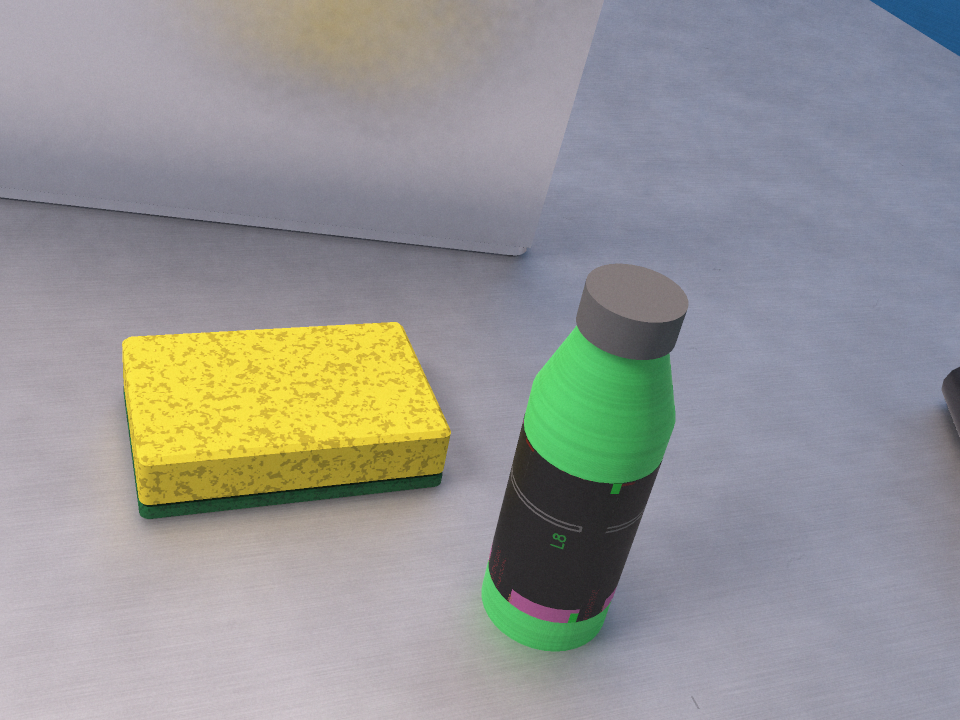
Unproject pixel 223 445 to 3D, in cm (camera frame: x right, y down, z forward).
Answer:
(-9.0, 3.0, 38.3)

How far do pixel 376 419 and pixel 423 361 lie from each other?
8.6 cm

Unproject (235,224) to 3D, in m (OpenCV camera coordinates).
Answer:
(-0.124, -0.069, 0.554)

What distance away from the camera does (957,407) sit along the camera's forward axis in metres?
0.507

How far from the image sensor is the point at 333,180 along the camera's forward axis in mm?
533

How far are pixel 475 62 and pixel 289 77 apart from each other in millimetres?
84

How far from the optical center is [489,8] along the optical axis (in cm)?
46.3

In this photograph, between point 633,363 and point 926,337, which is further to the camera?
point 926,337

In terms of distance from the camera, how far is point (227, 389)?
40.7 cm

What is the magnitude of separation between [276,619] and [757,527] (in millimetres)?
196

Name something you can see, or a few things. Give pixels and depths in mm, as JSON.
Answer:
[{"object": "bottle", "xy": [586, 461], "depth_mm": 320}]

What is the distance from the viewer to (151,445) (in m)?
0.377

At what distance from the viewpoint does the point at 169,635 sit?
350 millimetres

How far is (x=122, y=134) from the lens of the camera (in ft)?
1.671

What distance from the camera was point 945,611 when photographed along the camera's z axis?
0.419 metres

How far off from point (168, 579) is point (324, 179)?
23.3cm

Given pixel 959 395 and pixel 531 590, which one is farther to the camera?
pixel 959 395
